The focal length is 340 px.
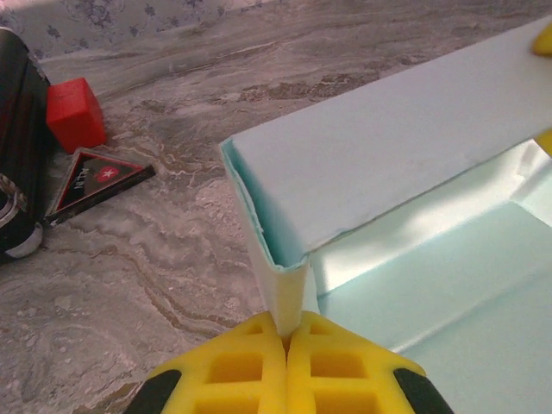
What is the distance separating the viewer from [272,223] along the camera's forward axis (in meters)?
0.070

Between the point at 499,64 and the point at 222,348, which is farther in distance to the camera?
the point at 499,64

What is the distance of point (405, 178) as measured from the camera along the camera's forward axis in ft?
0.228

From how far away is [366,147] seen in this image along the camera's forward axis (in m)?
0.076

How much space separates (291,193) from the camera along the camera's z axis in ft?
0.228

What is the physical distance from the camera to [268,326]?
0.268 feet

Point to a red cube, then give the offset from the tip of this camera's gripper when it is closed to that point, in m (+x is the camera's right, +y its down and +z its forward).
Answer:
(76,125), offset (-0.150, -0.095, 0.152)

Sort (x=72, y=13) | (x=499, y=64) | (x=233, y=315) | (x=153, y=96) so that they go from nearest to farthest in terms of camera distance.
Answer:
(x=499, y=64), (x=233, y=315), (x=153, y=96), (x=72, y=13)

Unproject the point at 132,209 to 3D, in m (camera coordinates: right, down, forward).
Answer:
(-0.093, 0.001, 0.213)

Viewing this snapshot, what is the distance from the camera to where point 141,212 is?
210mm

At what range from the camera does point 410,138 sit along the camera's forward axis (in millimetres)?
77

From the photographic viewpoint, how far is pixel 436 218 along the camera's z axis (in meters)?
0.170

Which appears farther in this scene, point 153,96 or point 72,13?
point 72,13

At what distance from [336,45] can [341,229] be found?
1.062 feet

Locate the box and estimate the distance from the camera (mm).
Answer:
(388, 147), 76 mm

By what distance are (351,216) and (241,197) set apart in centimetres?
2.4

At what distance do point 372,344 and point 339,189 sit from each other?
34 mm

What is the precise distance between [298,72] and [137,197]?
184 millimetres

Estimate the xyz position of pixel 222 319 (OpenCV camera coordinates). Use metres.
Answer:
(-0.027, 0.053, 0.159)

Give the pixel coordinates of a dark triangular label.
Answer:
(96,182)
